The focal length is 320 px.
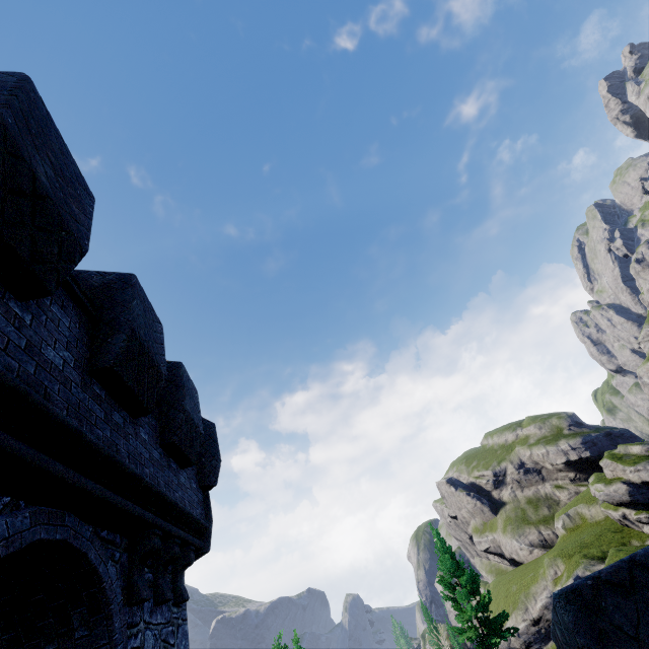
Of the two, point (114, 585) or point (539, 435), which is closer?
point (114, 585)

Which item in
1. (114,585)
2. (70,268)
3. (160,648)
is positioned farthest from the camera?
(160,648)

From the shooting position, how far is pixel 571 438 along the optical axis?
211 ft

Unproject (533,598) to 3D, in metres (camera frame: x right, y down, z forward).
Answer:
(30.27, 39.65, 46.91)

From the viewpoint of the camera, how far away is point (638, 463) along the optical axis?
41.3 meters

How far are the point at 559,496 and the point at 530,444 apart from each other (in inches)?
411

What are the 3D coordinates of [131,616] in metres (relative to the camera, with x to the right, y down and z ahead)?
(-2.66, 4.02, 4.48)

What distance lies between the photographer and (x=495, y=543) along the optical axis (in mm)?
67812

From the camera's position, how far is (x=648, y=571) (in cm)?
348

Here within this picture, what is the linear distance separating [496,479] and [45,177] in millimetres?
88931

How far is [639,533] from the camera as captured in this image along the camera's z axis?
42625mm

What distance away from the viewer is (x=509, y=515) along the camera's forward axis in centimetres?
6681

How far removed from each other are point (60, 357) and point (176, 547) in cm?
436

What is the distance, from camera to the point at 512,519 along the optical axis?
6556 centimetres

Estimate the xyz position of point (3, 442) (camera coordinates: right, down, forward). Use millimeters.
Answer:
(-2494, 918, 2521)

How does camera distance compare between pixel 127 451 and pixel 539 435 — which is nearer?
pixel 127 451

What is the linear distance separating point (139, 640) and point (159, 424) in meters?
3.03

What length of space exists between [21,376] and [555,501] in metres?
84.3

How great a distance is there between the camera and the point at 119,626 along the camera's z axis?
13.1 ft

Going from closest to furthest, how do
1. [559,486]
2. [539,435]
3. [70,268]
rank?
1. [70,268]
2. [559,486]
3. [539,435]

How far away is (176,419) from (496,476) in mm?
85245

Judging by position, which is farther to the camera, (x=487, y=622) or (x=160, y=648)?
(x=487, y=622)

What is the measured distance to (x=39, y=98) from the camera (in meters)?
3.29
